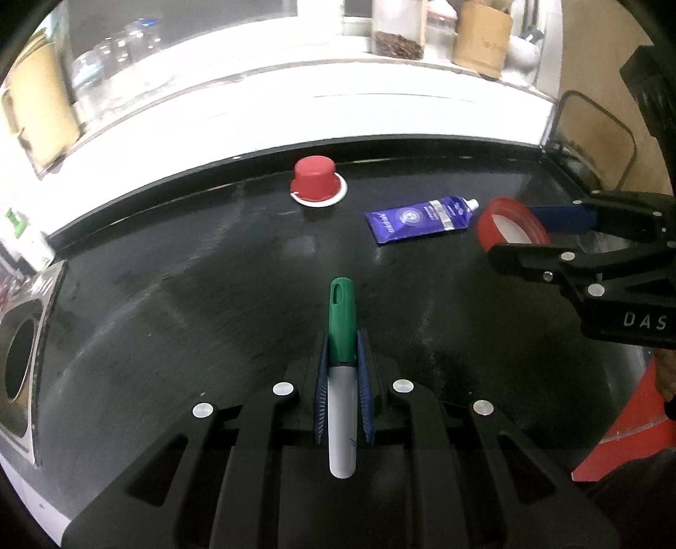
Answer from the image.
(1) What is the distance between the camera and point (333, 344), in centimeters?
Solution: roughly 12.0 cm
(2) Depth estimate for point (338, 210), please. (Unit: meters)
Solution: roughly 0.326 m
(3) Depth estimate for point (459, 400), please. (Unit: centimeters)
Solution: roughly 18.8 cm
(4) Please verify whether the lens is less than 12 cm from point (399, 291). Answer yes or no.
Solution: no
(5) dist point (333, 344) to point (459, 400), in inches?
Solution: roughly 5.8 in
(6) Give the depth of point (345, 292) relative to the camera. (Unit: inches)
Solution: roughly 5.3 in
